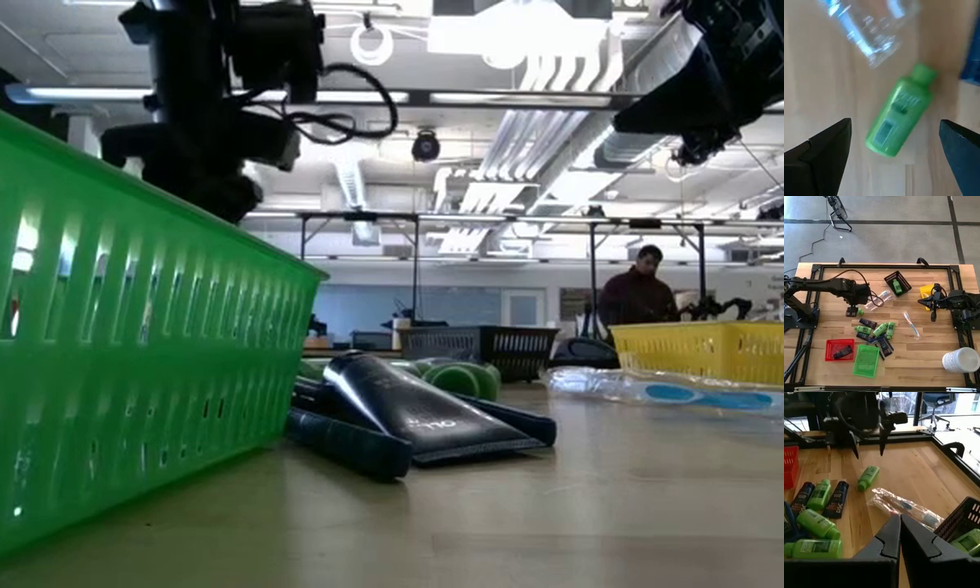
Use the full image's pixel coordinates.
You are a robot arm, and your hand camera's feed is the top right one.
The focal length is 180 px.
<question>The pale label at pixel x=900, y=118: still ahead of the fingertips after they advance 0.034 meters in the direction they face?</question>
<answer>yes</answer>
